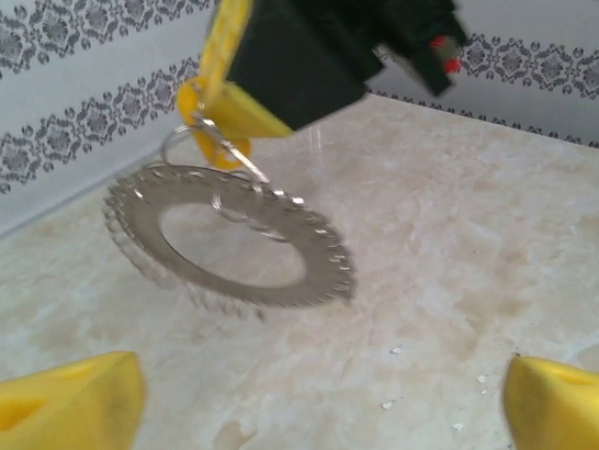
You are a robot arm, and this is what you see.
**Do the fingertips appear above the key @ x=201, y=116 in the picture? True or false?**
False.

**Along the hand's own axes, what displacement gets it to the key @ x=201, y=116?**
50 mm left; 32 mm up; 106 mm forward.

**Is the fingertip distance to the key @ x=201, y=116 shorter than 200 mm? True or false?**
True.

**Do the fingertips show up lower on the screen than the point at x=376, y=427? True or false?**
False.

